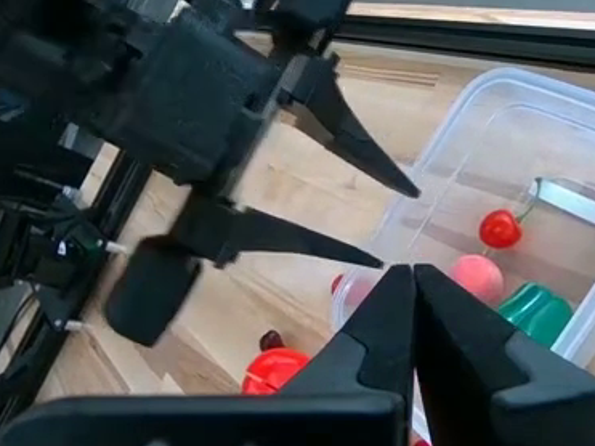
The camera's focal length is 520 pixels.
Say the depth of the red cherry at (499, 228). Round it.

32 cm from the camera.

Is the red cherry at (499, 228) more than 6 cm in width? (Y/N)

N.

